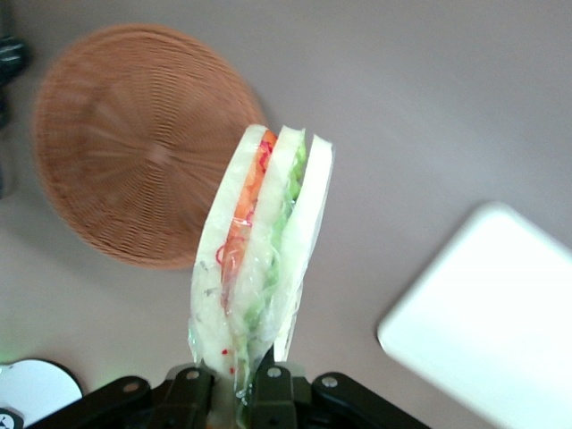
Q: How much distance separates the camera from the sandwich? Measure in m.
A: 0.143 meters
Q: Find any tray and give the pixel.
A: (492, 327)
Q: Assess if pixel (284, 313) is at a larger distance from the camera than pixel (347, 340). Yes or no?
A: no
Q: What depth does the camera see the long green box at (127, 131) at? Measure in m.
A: not in frame
